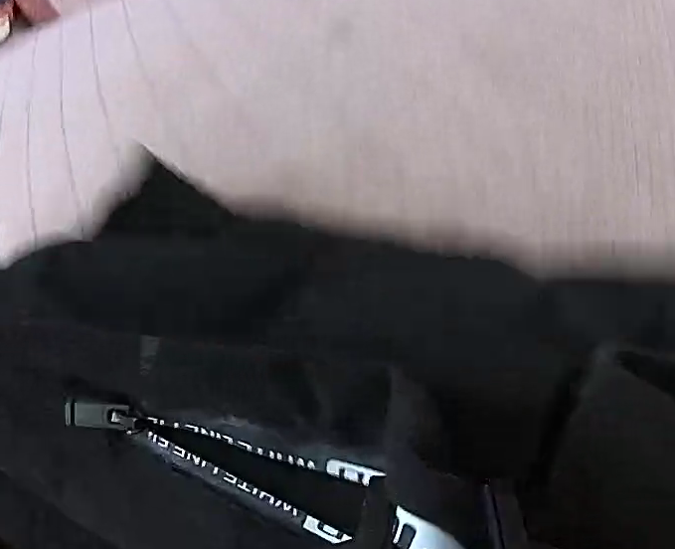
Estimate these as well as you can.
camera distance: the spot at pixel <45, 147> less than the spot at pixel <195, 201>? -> Nope
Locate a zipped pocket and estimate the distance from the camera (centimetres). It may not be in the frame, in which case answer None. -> <205, 448>, 15.9 cm
